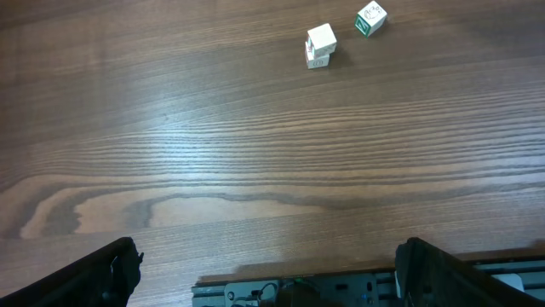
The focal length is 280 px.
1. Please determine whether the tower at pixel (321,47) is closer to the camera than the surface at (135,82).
yep
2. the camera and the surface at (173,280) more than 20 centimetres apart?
yep
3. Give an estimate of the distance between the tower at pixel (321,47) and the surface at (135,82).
30.3 centimetres
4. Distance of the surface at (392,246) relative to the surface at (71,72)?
58.0 centimetres
